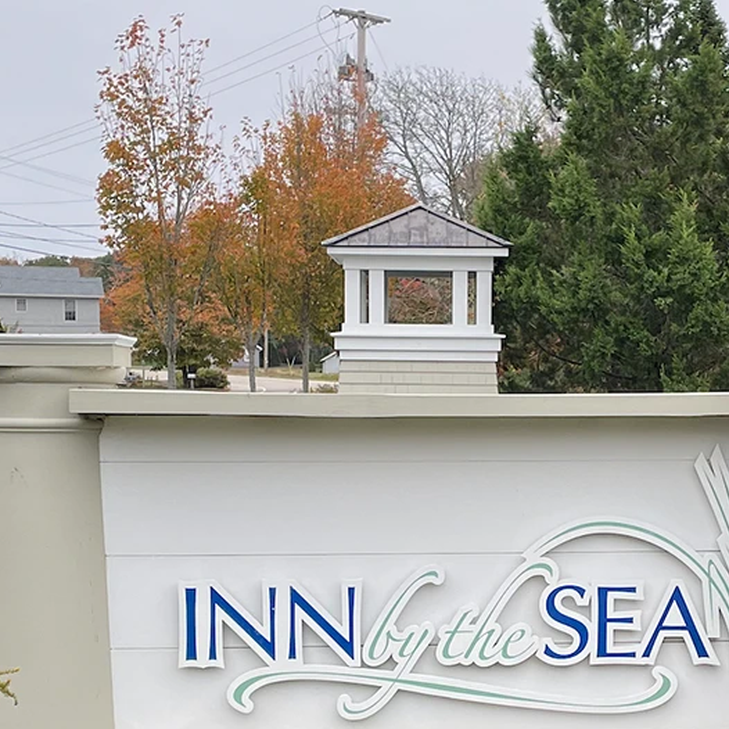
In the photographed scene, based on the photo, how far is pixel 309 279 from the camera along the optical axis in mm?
19236

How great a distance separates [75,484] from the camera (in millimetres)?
3648

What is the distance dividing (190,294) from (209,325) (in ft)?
31.2

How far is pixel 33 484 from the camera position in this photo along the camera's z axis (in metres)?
3.63

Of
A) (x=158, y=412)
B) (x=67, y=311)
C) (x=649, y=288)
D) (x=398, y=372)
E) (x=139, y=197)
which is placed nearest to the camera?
(x=158, y=412)

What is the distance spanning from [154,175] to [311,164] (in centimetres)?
256

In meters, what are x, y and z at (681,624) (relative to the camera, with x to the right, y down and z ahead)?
(0.91, 0.74, 3.62)

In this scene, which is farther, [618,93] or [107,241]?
[107,241]

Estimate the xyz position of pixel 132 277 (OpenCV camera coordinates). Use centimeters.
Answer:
(-366, -136, 2130)

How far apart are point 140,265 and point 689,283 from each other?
861cm

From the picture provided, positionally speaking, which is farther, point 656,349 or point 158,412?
point 656,349

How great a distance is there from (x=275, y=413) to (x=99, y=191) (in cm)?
1493

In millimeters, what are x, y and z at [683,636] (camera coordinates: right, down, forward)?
(915, 780, 3622)

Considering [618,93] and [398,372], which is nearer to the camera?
[398,372]

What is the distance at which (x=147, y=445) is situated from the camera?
12.0ft

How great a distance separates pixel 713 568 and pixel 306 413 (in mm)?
1238

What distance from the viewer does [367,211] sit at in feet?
64.0

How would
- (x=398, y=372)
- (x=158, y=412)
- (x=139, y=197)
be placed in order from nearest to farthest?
(x=158, y=412)
(x=398, y=372)
(x=139, y=197)

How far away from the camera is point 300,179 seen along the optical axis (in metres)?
19.4

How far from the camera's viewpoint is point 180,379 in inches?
1403

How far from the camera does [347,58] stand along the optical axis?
3236 cm

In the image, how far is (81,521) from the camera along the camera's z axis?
12.0 feet

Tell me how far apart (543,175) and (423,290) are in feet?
30.5
